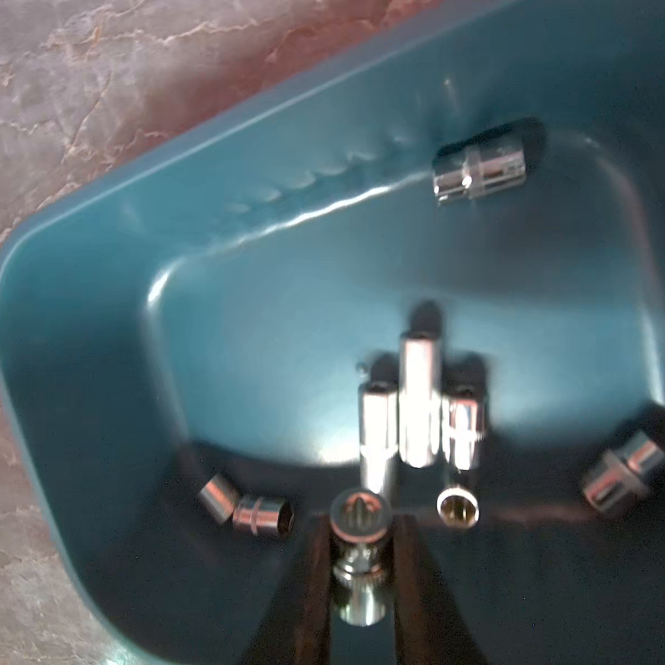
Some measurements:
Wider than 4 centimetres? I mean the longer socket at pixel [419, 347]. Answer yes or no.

no

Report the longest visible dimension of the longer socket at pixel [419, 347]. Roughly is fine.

roughly 5 centimetres

